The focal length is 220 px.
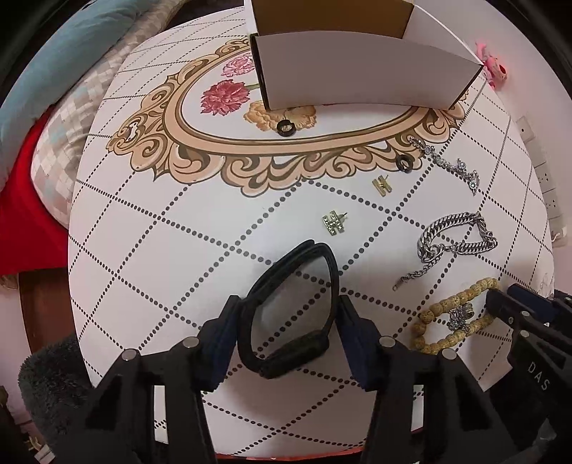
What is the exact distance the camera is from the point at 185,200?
0.454 feet

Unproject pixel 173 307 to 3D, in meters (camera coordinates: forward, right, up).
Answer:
(0.129, -0.076, -0.043)

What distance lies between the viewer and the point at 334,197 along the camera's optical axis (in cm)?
13.3

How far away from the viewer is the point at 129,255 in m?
0.135

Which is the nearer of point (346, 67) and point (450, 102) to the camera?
point (346, 67)

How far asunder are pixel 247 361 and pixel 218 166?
124 millimetres

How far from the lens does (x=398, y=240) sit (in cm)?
12.8

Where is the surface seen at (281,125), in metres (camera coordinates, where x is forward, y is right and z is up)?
(0.140, -0.004, 0.083)

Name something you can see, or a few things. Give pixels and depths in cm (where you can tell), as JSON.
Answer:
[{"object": "open white box", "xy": [357, 67], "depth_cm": 10.5}, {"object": "black band bracelet", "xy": [293, 307]}, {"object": "white table cover", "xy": [143, 250], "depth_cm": 13.5}]

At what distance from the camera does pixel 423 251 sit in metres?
0.126

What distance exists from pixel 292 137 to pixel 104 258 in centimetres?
17.9

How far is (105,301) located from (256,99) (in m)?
0.208

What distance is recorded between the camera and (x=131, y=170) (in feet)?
0.478

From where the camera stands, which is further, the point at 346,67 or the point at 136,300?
the point at 136,300

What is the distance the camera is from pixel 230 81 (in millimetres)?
153

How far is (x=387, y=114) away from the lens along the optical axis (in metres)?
0.141

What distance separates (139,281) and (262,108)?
0.523ft
